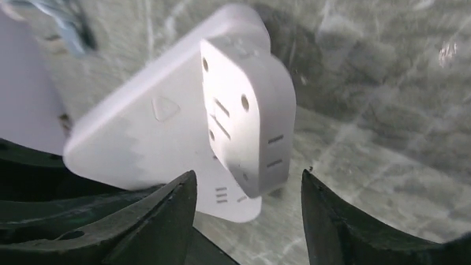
Query: Compared with the white adapter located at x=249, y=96, does the white triangular socket block located at x=143, y=137 have more room between it and the photo's top edge?
[A] yes
[B] no
Result: [A] yes
Query: If objects were handed over in order from the top of the image to the bottom, which of the white adapter or the white triangular socket block located at x=143, y=137 would be handed over last?
[A] the white triangular socket block
[B] the white adapter
Result: [A] the white triangular socket block
Query: If the arm carries something sideways from the white adapter to the white triangular socket block located at x=143, y=137, which direction does it move across the picture, right or left?
[A] left
[B] right
Result: [A] left
Query: Suppose a tracker confused the two and placed the white triangular socket block located at x=143, y=137 at the white adapter's location. In the image, is its error toward the right or left?
[A] right
[B] left
Result: [A] right
Query: Using a depth slice that isolates whichever of the white triangular socket block located at x=143, y=137 and the white adapter is nearer, would the slice contain the white adapter?
[A] no
[B] yes
Result: [B] yes
Query: Of the white adapter and the white triangular socket block located at x=143, y=137, is the white triangular socket block located at x=143, y=137 the one that isn't nearer the camera?
[A] yes
[B] no
Result: [A] yes
